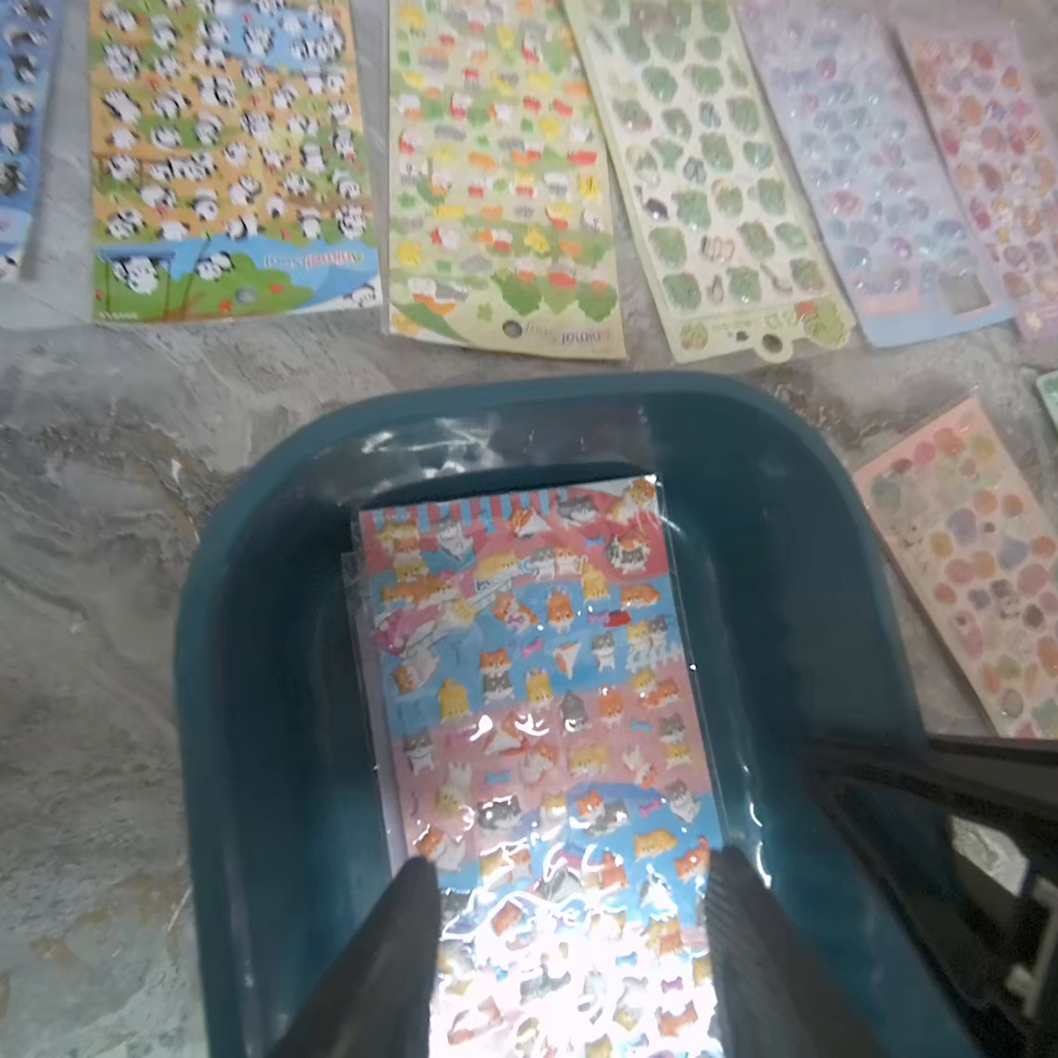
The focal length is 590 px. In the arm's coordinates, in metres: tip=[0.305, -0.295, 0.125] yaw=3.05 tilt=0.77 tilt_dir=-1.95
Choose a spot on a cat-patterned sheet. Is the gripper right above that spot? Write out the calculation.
Cat-patterned sheet: pixel (539, 725)
Where the gripper would land: (499, 804)
Gap right in the picture ≈ 0.011 m
Gap up in the picture ≈ 0.021 m
Picture right, in the arm's axes = (cos(yaw), sin(yaw)) = (cos(3.05), sin(3.05)) = (-0.996, 0.091)
Picture up, in the arm's axes = (-sin(yaw), cos(yaw)) = (-0.091, -0.996)
Move = gap right × picture right + gap up × picture up = 0.011 × (-0.996, 0.091) + 0.021 × (-0.091, -0.996) = (-0.013, -0.020) m
Goal = tip + move = (0.305, -0.295) + (-0.013, -0.020) = (0.292, -0.315) m
Distance to move = √((-0.013)² + (-0.020)²) = 0.024 m
Lined up (within 0.02 m)? 0.024 ≥ 0.02, so no
